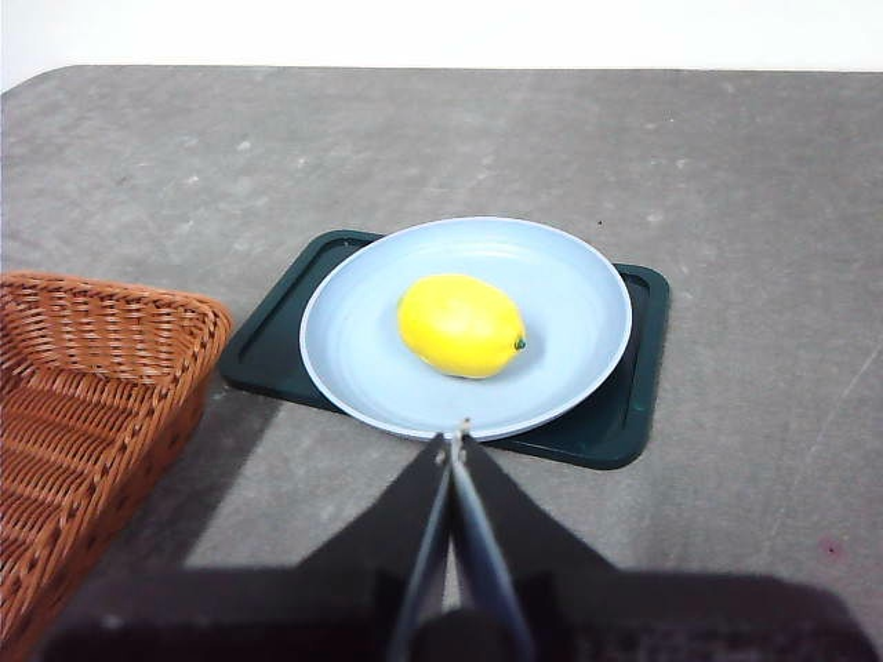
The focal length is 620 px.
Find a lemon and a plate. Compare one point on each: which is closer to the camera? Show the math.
Lemon: pixel (461, 323), depth ≈ 33.2 cm
Plate: pixel (569, 293), depth ≈ 40.2 cm
Comparison: 33.2 < 40.2
Answer: lemon
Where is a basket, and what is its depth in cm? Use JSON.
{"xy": [105, 362], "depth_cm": 39.7}
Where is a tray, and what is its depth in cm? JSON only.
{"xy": [602, 433], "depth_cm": 33.1}
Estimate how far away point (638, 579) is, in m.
0.06
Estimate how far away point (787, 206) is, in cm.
47.1
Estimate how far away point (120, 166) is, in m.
0.64
